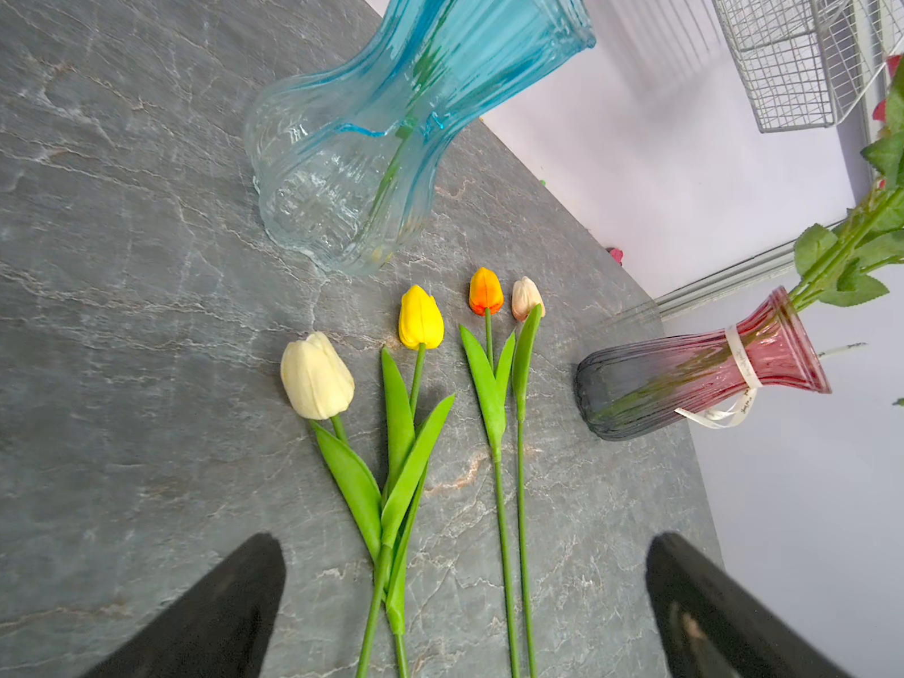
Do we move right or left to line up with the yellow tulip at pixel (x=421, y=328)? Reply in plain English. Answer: left
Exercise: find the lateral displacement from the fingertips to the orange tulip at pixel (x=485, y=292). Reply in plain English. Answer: 26 mm to the right.
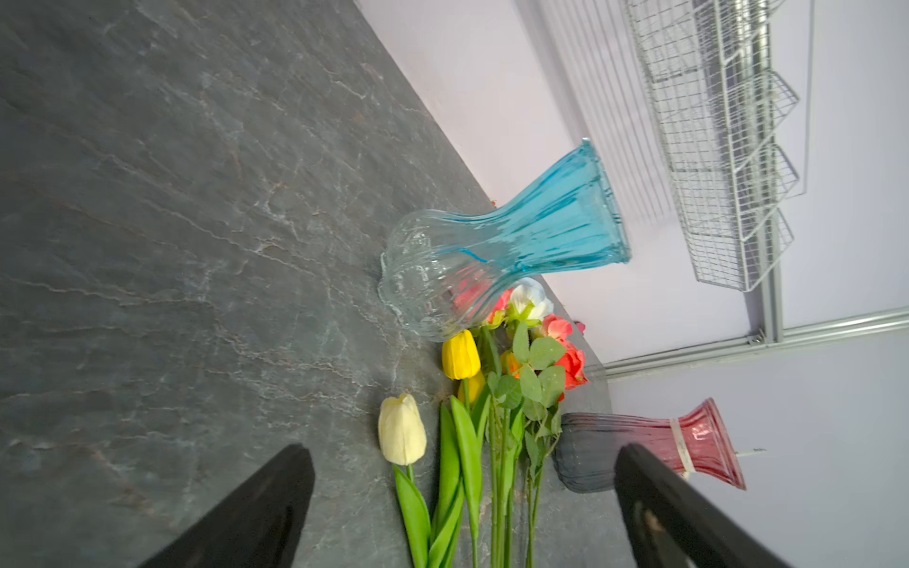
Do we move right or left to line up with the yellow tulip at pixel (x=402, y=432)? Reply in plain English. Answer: left
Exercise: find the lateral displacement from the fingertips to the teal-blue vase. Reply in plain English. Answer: 4 mm to the left.
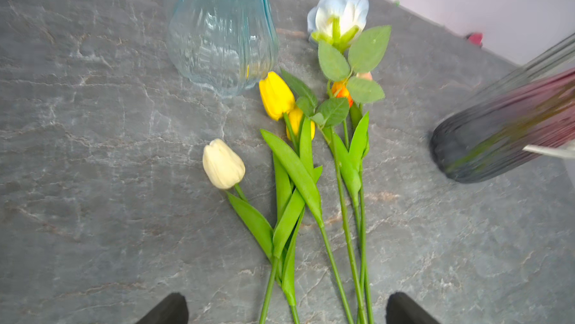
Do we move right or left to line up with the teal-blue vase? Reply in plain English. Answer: left
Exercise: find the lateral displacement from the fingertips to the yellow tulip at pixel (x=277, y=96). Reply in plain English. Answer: 6 mm to the left.
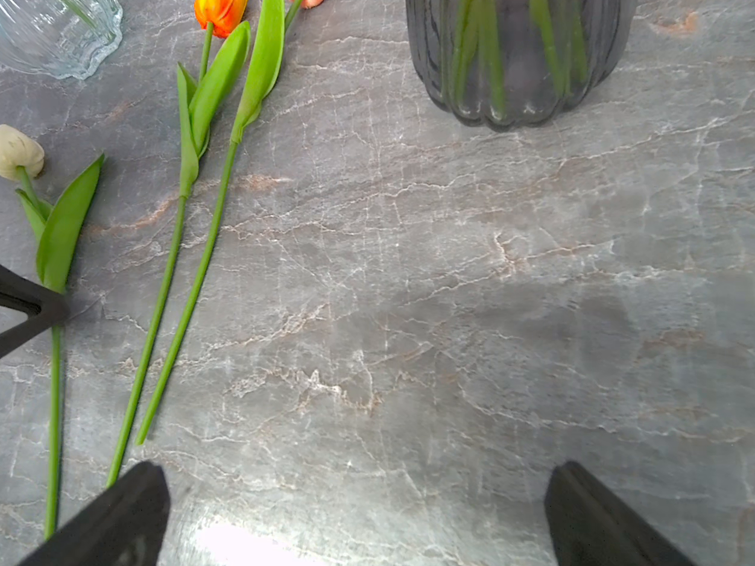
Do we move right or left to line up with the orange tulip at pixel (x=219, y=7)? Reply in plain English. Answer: left
